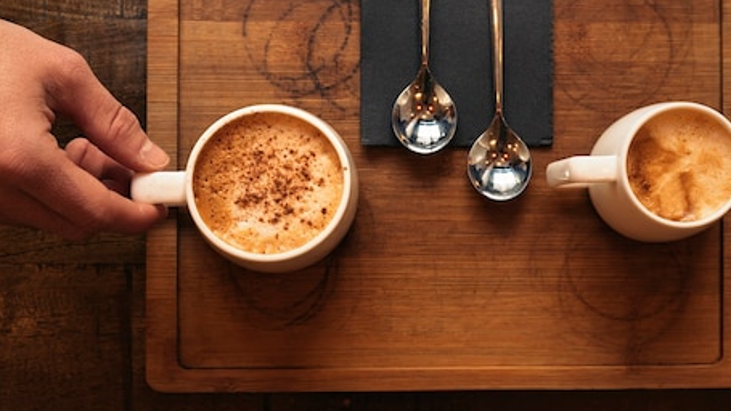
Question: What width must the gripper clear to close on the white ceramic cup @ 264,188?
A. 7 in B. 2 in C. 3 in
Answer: C

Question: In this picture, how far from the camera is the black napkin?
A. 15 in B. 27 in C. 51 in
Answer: B

